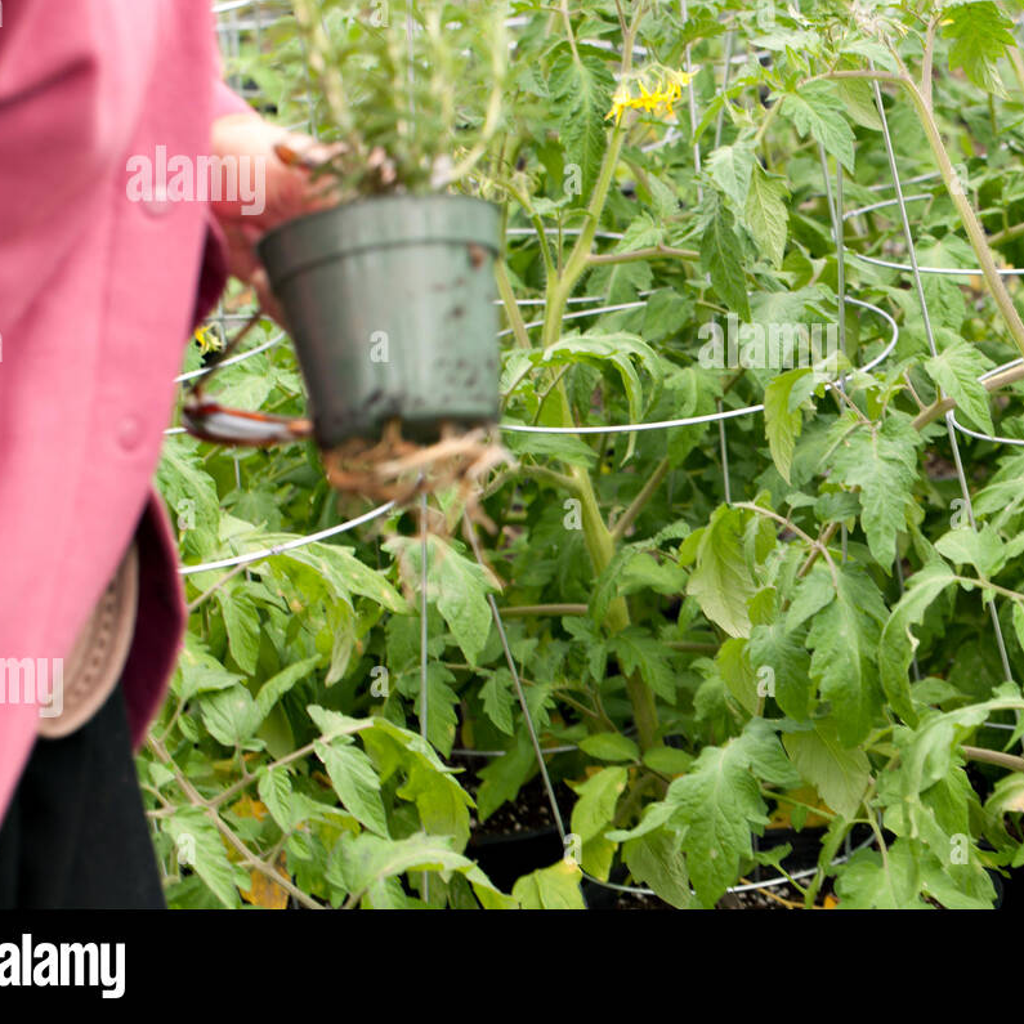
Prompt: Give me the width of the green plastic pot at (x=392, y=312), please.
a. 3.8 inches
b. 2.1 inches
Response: a

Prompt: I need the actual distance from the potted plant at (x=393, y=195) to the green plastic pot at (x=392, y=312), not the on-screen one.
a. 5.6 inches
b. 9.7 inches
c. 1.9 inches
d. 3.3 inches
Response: c

